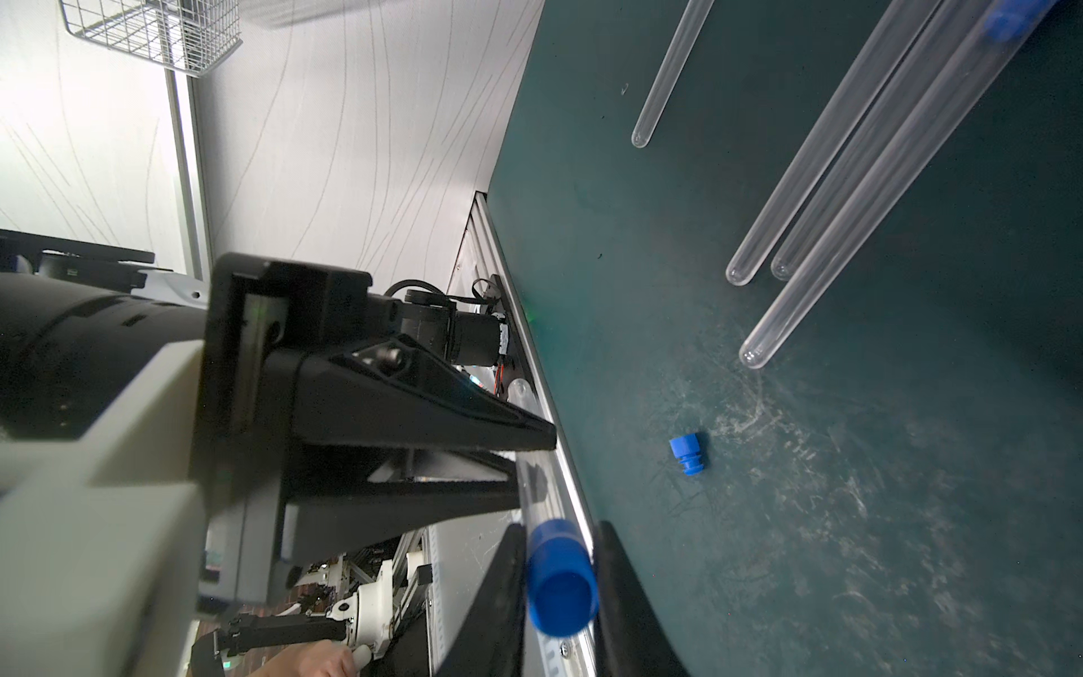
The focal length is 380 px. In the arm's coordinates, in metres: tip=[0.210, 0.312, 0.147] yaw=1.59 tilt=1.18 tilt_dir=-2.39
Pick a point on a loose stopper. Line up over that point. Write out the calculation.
Loose stopper: at (687, 452)
Spot straight below the gripper: (831, 510)
Error right in the picture: about -0.064 m
Error up in the picture: about 0.023 m
Picture right, in the arm's axes = (cos(yaw), sin(yaw)) = (cos(1.59), sin(1.59)) = (-0.019, 1.000)
Picture up, in the arm's axes = (-sin(yaw), cos(yaw)) = (-1.000, -0.019)
Move = error right * picture right + error up * picture up = -0.064 * (-0.019, 1.000) + 0.023 * (-1.000, -0.019) = (-0.022, -0.064) m
Target = tip + move = (0.210, 0.312) + (-0.022, -0.064) = (0.188, 0.248) m
Distance to move = sqrt((-0.022)^2 + (-0.064)^2) = 0.068 m
Lined up already (within 0.02 m)? 0.068 >= 0.02, so no
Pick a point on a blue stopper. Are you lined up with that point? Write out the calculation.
Blue stopper: at (559, 576)
Spot straight below the gripper: (831, 510)
Error right in the picture: about 0.018 m (measured parallel to the ground, though from here the point appears left of the landing spot)
Error up in the picture: about 0.000 m
Picture right, in the arm's axes = (cos(yaw), sin(yaw)) = (cos(1.59), sin(1.59)) = (-0.019, 1.000)
Picture up, in the arm's axes = (-sin(yaw), cos(yaw)) = (-1.000, -0.019)
Move = error right * picture right + error up * picture up = 0.018 * (-0.019, 1.000) + 0.000 * (-1.000, -0.019) = (0.000, 0.018) m
Target = tip + move = (0.210, 0.312) + (0.000, 0.018) = (0.210, 0.330) m
Distance to move = sqrt(0.000^2 + 0.018^2) = 0.018 m
Lined up (within 0.02 m)? 0.018 < 0.02, so yes
